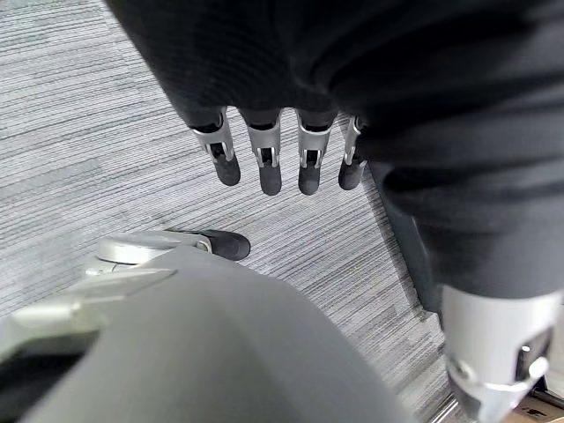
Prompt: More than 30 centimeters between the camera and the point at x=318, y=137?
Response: No

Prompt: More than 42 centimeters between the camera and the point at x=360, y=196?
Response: Yes

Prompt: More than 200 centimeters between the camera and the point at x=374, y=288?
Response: No

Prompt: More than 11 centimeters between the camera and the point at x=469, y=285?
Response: No

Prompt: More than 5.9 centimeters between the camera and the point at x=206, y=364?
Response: Yes

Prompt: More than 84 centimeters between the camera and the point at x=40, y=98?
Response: No

